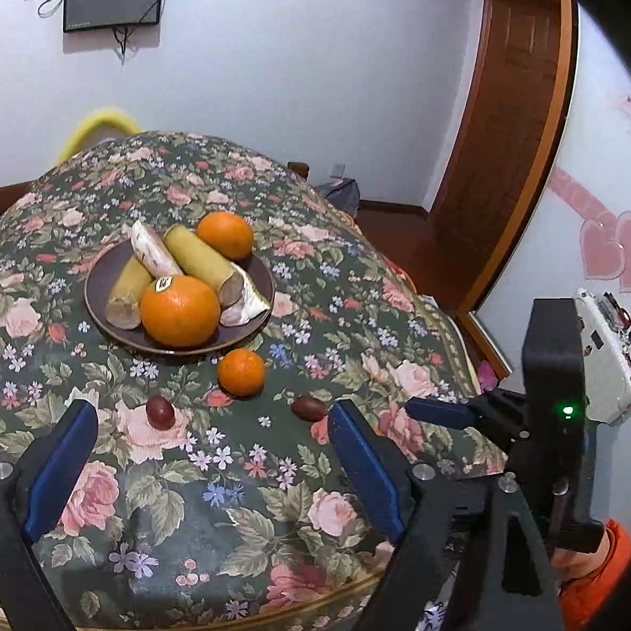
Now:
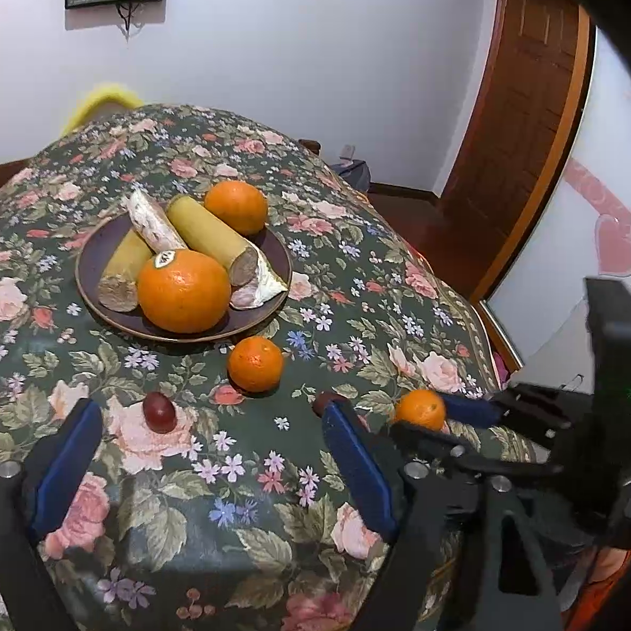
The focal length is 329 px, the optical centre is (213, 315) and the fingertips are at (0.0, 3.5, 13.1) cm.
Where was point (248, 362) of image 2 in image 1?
[234, 370]
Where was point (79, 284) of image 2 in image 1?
[88, 304]
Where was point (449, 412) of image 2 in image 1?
[421, 414]
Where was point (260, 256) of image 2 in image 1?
[246, 279]
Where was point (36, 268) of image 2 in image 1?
[48, 290]
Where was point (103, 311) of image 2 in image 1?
[110, 328]
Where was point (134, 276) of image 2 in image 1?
[137, 298]
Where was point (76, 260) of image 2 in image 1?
[84, 283]
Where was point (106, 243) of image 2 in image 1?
[111, 268]
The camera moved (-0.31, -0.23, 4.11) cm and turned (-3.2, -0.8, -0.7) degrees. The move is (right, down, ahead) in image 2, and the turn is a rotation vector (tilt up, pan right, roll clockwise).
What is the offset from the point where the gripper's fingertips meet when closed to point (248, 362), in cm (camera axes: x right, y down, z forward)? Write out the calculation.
In image 1: (234, 370)
Lens distortion: small
Without the rotation = (234, 370) rotated by (3.2, 0.8, 0.7) degrees = (238, 352)
Shift in x = 238 - 248 = -10 px
Pixels from centre = 238 - 213 = 25 px
Depth = (focal length * move right - pixels from centre * move ahead) / shift = (329 * (-0.31) - 25 * 4.11) / (-10) = (-101.99 - 102.75) / (-10) = -204.74 / (-10) = 20.5 cm
Right of the camera = (x - centre x) * depth / focal length = (248 - 213) * 20.5 / 329 = 2.2 cm
Down from the camera = (y - centre y) * depth / focal length = (362 - 315) * 20.5 / 329 = 2.9 cm
Offset = (right, down, depth) - fingertips = (2.2, 2.9, 20.5) - (0.0, 3.5, 13.1) = (2.2, -0.6, 7.4) cm
If I closed now, would that point be between the fingertips? no
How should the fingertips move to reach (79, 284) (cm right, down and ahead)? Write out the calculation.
In image 1: (88, 304)
Lens distortion: too large to triangulate
Depth ~ 25.7 cm
Right of the camera ~ -11.2 cm
Down from the camera ~ -2.6 cm
Offset = (right, down, depth) - fingertips = (-11.2, -2.6, 25.7) - (0.0, 3.5, 13.1) = (-11.2, -6.1, 12.6) cm
If I closed now, would that point be between the fingertips? no
